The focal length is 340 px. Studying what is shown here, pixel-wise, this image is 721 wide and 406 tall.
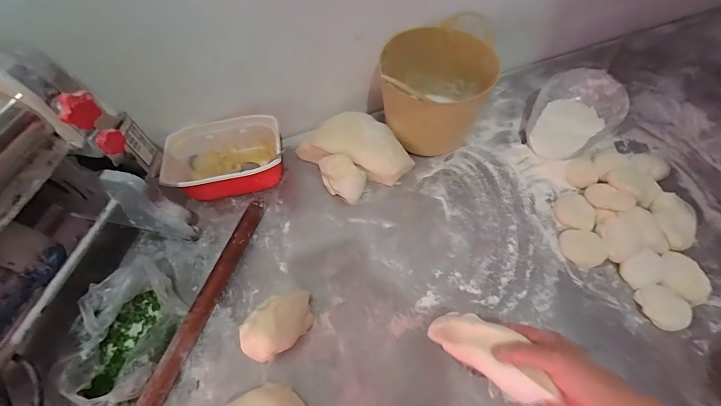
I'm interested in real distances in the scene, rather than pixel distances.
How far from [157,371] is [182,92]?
491 millimetres

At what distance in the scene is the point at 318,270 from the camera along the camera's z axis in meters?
0.546

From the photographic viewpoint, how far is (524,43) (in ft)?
2.536

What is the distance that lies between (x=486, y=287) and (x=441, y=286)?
68 millimetres

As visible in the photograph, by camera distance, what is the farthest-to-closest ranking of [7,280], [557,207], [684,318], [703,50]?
1. [703,50]
2. [557,207]
3. [684,318]
4. [7,280]

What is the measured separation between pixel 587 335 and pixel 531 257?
0.126 m

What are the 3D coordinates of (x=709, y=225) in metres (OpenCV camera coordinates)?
(0.570, 0.037, 0.549)

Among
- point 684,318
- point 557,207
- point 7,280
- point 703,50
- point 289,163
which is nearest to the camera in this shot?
point 7,280

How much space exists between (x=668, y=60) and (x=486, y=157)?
0.499 m

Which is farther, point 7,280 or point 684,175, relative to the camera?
point 684,175

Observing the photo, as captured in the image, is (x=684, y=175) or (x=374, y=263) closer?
(x=374, y=263)

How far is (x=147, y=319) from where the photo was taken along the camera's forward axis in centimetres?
52.0

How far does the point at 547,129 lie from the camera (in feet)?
2.156

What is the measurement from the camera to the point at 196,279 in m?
0.554

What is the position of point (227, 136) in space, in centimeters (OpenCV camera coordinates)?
(-25.6, -12.8, 64.7)

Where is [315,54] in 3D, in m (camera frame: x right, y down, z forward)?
(-0.094, -0.315, 0.712)

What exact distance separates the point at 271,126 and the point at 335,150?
13.3cm

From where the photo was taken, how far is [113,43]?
56.7 centimetres

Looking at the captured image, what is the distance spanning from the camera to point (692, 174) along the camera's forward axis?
0.600m

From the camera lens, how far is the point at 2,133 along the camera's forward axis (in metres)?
0.314

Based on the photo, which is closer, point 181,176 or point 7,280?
point 7,280

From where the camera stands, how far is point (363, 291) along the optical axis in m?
0.522

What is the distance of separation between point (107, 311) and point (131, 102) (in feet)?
1.162
